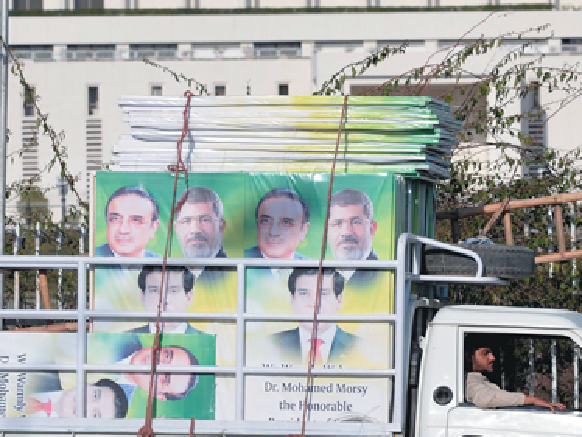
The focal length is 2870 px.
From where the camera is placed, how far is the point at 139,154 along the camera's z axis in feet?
54.4

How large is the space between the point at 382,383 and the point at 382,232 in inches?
33.1

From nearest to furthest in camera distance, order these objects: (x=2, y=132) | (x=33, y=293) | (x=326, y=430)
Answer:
(x=326, y=430) < (x=2, y=132) < (x=33, y=293)

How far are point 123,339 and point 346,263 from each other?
1.31 m

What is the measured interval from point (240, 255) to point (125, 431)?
1.19m

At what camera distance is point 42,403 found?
1591 cm

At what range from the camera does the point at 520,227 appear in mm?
21953

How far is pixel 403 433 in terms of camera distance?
15847mm

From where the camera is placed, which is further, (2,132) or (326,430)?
(2,132)

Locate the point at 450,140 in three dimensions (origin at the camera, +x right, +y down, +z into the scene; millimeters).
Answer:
(970, -473, 17469)

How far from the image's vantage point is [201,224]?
1608 cm

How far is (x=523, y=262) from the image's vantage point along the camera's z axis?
1694 centimetres

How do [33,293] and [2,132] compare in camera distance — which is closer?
[2,132]

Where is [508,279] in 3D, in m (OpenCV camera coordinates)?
(1.28, 0.36, 16.97)

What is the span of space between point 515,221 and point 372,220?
6303 millimetres

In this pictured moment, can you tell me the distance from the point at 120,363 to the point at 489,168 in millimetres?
9491

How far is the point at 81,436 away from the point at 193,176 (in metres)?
1.59

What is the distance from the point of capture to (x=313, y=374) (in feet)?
51.3

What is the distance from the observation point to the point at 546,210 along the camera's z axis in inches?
866

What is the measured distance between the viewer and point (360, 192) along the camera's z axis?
15948 mm

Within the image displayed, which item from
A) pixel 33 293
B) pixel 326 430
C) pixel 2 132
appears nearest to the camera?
pixel 326 430

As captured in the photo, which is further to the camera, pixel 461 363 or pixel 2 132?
pixel 2 132

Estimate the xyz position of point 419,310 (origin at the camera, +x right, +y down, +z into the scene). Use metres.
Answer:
(0.74, 0.53, 16.55)
